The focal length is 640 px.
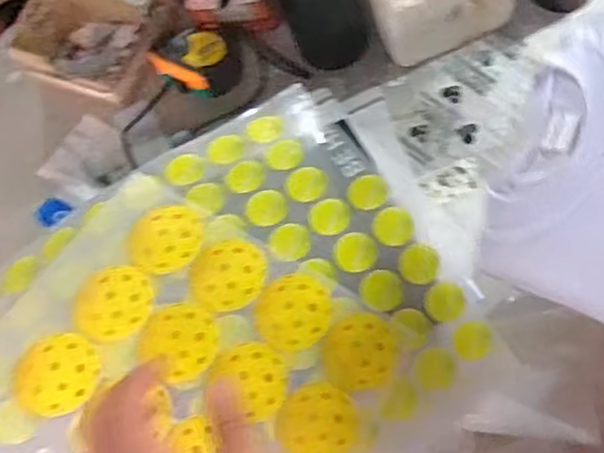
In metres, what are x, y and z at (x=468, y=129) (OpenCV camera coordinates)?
(0.177, -0.102, 0.649)

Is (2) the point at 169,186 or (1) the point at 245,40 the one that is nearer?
(2) the point at 169,186

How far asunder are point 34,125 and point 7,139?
29mm

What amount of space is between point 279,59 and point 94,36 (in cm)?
20.6

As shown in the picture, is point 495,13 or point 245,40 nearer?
point 495,13

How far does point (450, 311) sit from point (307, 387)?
5.10 inches

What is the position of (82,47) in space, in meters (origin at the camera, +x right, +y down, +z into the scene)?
(-0.220, -0.194, 0.764)

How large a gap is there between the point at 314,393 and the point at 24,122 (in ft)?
1.497

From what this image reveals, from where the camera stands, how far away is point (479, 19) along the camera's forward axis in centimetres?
63.3

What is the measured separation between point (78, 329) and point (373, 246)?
0.239 meters

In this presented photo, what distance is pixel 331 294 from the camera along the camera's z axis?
54.2 centimetres

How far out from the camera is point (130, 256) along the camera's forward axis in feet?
1.934

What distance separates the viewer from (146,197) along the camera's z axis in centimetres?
61.2

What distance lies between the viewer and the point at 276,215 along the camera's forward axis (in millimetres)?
577

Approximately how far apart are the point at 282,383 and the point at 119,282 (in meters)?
0.158

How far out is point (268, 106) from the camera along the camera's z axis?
0.649 meters

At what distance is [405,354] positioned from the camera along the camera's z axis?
53.2 centimetres

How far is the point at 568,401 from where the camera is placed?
726 mm

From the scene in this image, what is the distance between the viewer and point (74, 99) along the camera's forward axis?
0.755 metres

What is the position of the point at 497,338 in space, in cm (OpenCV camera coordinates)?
(24.6, 14.1, 77.0)
